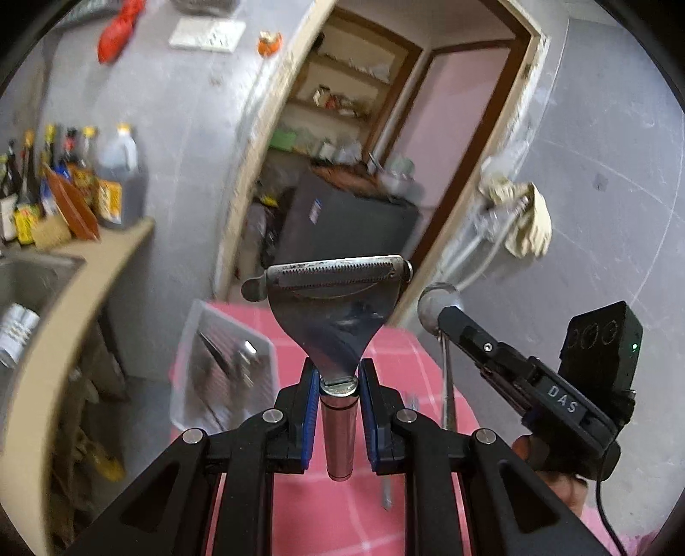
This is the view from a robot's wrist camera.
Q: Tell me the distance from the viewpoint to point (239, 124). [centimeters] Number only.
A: 49.2
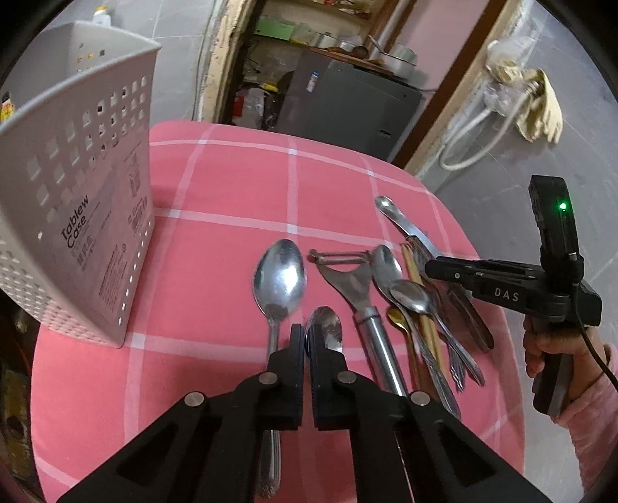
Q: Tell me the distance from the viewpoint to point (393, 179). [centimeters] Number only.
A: 29.4
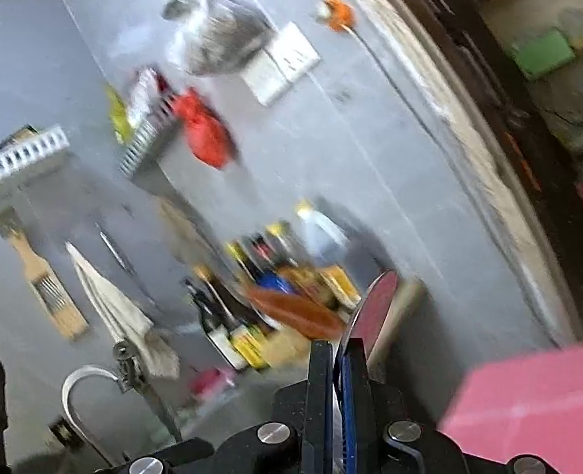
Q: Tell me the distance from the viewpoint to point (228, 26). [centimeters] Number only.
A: 67.6
